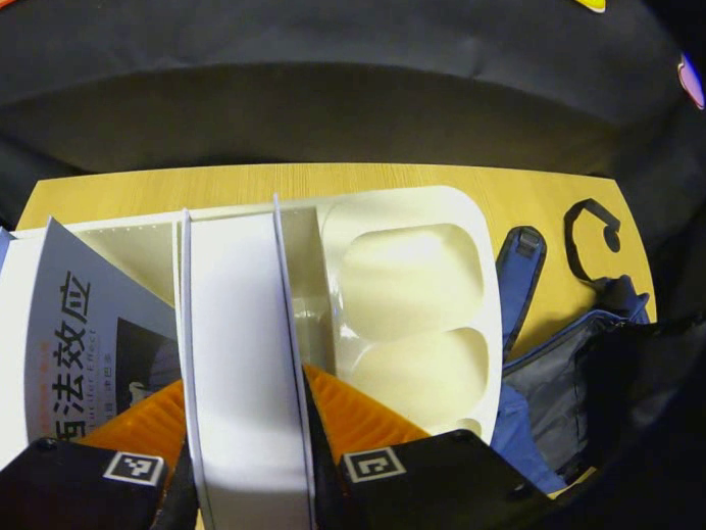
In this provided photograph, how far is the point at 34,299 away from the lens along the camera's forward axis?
0.218ft

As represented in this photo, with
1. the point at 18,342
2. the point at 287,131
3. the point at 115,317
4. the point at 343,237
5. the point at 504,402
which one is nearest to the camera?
the point at 18,342

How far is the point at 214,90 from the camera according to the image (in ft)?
0.855

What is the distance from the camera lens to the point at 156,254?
17.0 cm

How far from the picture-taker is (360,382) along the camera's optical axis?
173mm

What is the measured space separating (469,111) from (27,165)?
65.2 centimetres

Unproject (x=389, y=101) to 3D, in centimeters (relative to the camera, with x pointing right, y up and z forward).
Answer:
(5.1, 19.5, 31.0)

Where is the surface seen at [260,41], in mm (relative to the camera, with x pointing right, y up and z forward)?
(-68, 230, 219)

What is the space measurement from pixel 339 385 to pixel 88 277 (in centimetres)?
11.8

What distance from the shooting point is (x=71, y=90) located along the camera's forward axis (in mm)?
200

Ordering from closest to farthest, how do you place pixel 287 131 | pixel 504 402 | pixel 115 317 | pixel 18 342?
pixel 18 342 < pixel 115 317 < pixel 504 402 < pixel 287 131

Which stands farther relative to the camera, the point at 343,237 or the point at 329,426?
the point at 343,237

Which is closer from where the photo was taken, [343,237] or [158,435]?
[158,435]

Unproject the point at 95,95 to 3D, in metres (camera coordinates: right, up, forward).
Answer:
(-0.268, 0.212, 0.220)

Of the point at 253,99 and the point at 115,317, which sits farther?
the point at 253,99

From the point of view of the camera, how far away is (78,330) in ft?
0.295

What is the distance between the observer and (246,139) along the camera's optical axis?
341mm

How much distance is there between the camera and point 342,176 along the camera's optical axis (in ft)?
1.298

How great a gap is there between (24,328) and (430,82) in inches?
15.16

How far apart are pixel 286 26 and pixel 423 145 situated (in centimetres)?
24.0

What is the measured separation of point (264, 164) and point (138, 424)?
0.380 m

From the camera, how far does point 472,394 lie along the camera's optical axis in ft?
0.569

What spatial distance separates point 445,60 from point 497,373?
315mm
